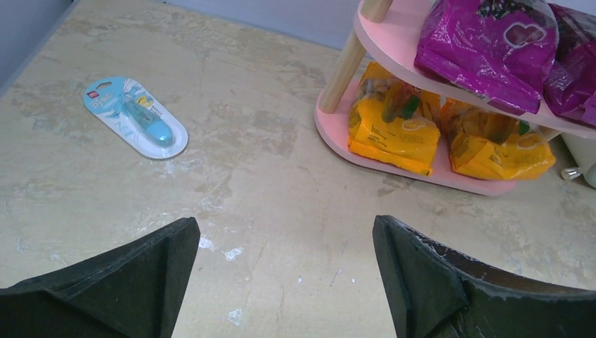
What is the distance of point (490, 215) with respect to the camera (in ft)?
1.67

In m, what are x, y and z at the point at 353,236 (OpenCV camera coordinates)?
(0.070, 0.090, 0.419)

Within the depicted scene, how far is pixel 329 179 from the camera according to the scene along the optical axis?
1.506 ft

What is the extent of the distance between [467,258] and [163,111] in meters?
0.44

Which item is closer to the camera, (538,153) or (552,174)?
(538,153)

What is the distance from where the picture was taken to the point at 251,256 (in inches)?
14.50

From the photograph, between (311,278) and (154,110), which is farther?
(154,110)

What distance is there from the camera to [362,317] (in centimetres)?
36.6

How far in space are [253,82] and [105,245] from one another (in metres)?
0.33

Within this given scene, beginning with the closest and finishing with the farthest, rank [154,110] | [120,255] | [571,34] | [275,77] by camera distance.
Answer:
[120,255] < [571,34] < [154,110] < [275,77]

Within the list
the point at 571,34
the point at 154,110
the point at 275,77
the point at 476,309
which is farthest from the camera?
the point at 275,77

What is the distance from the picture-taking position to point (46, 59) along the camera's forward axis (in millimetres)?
434

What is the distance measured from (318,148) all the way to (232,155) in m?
0.14

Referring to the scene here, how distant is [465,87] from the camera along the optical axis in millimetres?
306

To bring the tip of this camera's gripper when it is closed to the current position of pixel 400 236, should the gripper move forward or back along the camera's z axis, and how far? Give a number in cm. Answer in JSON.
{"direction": "back", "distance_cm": 3.2}

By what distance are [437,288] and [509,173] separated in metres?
0.46

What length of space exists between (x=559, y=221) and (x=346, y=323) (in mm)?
470

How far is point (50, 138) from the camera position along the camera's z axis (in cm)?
37.7

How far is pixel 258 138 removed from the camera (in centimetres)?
46.2

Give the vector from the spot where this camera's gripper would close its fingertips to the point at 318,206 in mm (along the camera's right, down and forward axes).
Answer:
(31, 24, 281)

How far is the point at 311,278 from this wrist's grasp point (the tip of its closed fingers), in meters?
0.25

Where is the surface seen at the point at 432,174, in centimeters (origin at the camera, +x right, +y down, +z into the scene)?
(20.7, 0.4, 48.0)

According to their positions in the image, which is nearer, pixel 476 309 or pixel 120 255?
pixel 476 309

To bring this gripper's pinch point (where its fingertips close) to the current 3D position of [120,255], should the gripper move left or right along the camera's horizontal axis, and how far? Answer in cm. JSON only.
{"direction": "left", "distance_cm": 4.9}

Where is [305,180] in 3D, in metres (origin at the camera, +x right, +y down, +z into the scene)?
(0.004, 0.013, 0.446)

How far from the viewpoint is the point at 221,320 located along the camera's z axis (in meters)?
0.33

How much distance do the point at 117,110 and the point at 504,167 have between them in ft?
1.87
